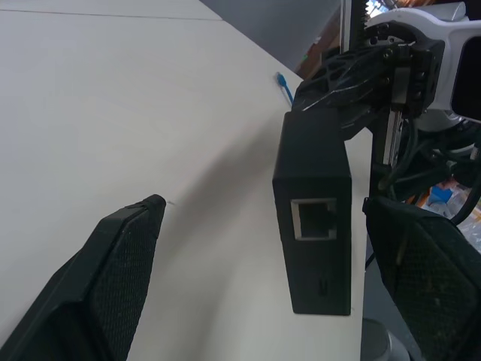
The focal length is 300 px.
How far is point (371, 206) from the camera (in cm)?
9.3
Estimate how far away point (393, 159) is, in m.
0.177
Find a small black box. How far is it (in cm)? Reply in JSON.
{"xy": [311, 182], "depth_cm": 7.2}
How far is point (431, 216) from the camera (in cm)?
7.2
